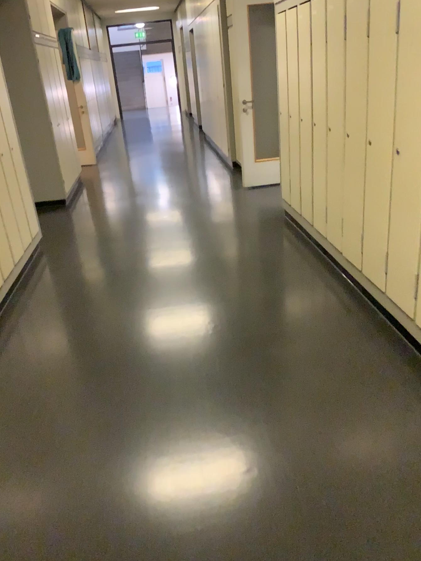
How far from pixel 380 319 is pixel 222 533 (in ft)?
5.36

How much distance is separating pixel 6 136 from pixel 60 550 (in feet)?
10.1

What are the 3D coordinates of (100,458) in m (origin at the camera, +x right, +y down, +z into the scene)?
(-0.45, 0.73, 2.06)

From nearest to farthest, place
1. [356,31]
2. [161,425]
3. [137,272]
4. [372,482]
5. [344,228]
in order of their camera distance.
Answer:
1. [372,482]
2. [161,425]
3. [356,31]
4. [344,228]
5. [137,272]

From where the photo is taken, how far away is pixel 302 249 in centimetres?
403

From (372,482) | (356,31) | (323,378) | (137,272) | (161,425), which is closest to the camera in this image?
(372,482)

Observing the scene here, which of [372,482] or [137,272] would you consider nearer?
[372,482]

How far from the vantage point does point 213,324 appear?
3015 millimetres

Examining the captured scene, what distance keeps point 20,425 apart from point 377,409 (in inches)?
63.6

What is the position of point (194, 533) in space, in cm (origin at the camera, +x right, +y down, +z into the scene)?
(-5, 86, 171)

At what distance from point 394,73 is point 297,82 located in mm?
1685

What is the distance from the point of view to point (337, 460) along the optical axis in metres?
1.94

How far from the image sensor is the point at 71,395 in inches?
98.4

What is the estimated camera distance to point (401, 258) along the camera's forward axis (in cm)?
250

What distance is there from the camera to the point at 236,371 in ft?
8.39

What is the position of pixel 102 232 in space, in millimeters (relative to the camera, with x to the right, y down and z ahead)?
(-1057, -465, 4895)

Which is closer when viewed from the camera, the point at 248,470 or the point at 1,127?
the point at 248,470

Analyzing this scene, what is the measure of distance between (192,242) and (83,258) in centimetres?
94

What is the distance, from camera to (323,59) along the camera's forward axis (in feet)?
10.4

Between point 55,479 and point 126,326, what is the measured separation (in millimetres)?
1224

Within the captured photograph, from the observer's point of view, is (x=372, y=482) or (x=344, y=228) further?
(x=344, y=228)

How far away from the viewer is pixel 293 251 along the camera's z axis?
3999 millimetres

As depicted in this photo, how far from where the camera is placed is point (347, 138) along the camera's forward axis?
299 centimetres
